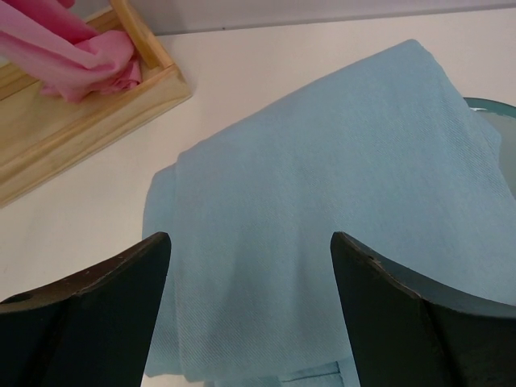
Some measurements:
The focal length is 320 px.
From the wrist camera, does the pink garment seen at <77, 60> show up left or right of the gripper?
Left
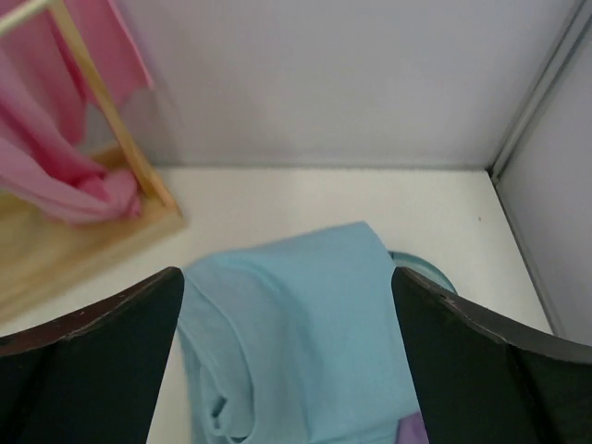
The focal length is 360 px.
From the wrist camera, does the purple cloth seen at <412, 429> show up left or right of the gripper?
Right
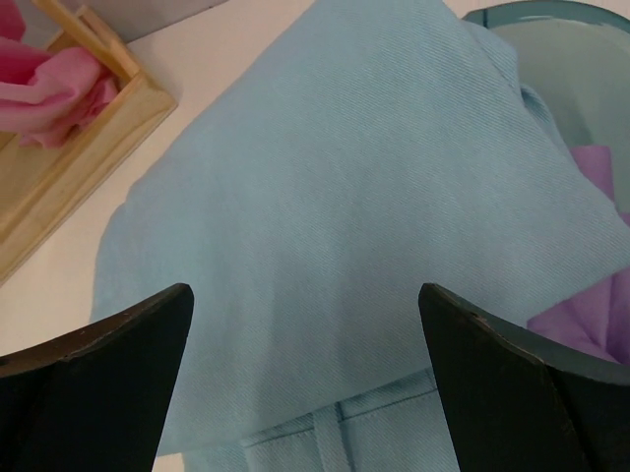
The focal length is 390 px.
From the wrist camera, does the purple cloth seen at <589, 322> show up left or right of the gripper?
Right
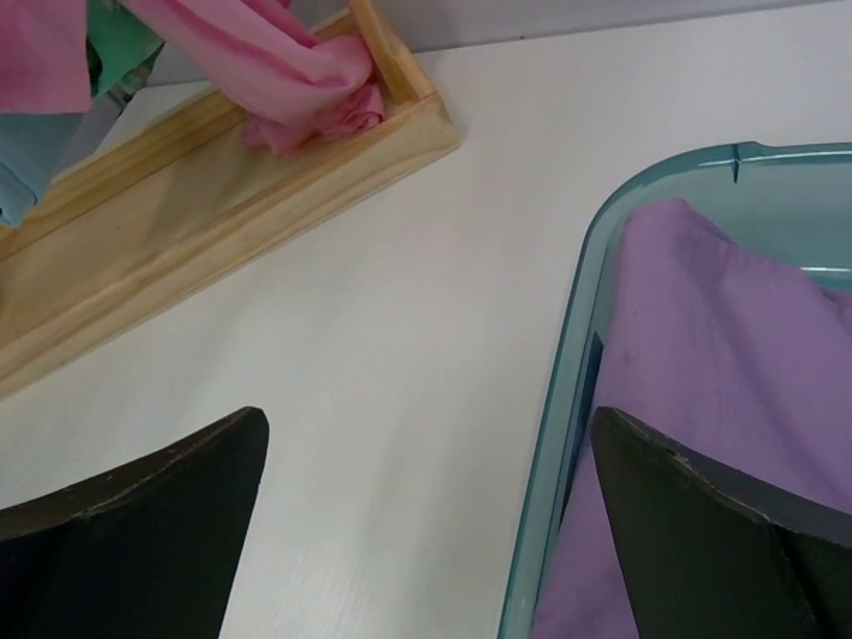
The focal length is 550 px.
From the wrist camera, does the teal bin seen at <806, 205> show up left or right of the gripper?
Right
